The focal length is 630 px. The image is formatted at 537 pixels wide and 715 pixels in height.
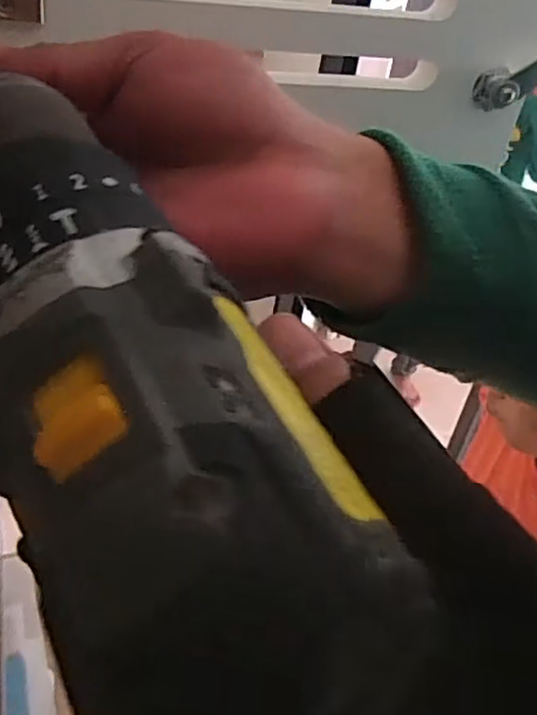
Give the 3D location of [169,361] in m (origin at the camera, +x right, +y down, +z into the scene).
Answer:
(-0.016, 0.000, 0.098)

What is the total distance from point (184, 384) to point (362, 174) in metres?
0.128

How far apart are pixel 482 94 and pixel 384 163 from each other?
0.161 m

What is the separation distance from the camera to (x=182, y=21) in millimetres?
265

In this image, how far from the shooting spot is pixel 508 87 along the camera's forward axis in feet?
1.040

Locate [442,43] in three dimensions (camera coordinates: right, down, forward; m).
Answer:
(0.087, -0.158, 0.303)

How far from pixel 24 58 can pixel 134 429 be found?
0.493 feet

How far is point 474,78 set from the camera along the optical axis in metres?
0.321

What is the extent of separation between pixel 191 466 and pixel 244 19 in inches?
9.92

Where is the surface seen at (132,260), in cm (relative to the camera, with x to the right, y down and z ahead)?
(-2.4, -1.7, 10.6)

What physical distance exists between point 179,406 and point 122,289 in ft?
0.078

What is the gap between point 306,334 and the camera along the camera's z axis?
0.152m

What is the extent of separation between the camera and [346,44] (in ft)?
0.964

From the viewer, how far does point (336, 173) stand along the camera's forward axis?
0.633ft

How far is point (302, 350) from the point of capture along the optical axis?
14.8 cm

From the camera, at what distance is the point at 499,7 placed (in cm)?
29.5

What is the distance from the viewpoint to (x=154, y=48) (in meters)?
0.180
